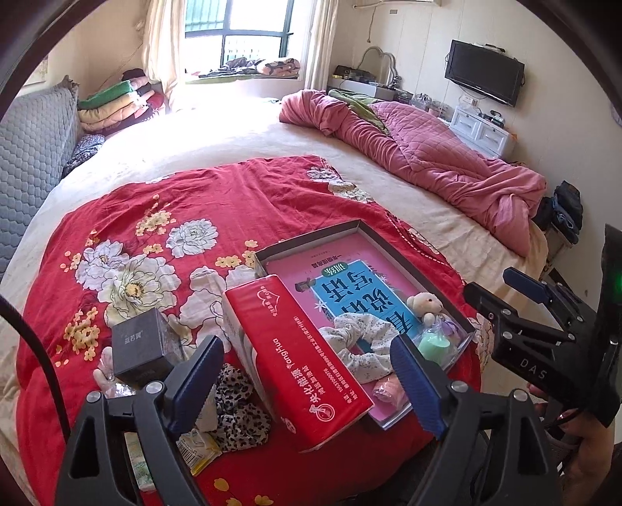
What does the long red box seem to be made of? It seems to be made of cardboard.
Tell me how far into the scene the shallow dark tray at pixel (393, 249) sits, measured from the camera. A rough figure will do. 0.41 meters
If you stretched a string from the leopard scrunchie at pixel (237, 412) straight to the long red box at pixel (295, 357), how long would it be? A rough figure will do. 0.10 meters
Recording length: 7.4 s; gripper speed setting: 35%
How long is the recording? 7.4 s
How far does the camera sit from the leopard scrunchie at pixel (237, 412)? A rough figure will do. 0.22 meters
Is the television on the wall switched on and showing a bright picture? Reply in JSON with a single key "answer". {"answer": "no"}
So how far away from us is point (233, 282) in this picture? A rough figure will do. 0.35 meters
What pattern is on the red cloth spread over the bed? It has a floral pattern with large pale flowers and smaller yellow ones.
